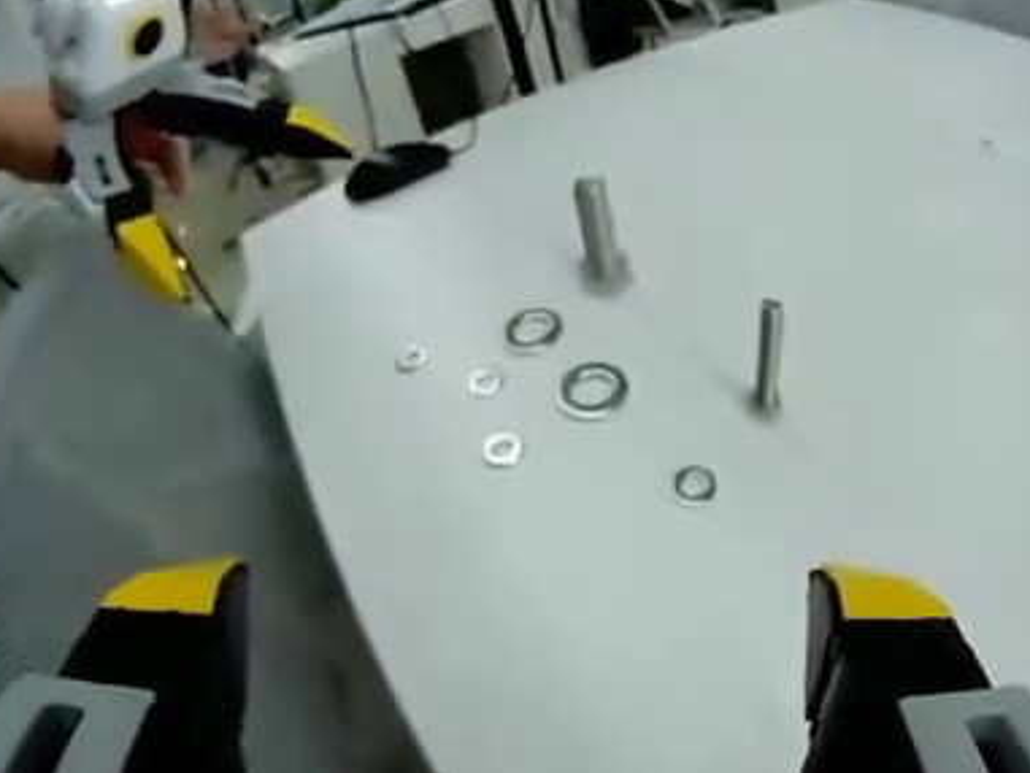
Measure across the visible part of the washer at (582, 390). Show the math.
Real span ≈ 3.5 cm
Opposite edges: (558, 390), (628, 390)
Span in the image = 628 - 558 = 70 px
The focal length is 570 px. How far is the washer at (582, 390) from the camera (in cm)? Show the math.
Depth = focal length × real span / span in the image = 570 × 3.5 / 70 = 28.5 cm
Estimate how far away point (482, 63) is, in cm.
228.3
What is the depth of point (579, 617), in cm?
19.3
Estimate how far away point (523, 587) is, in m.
0.21
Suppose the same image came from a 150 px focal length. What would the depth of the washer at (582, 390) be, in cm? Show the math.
Depth = focal length × real span / span in the image = 150 × 3.5 / 70 = 7.5 cm
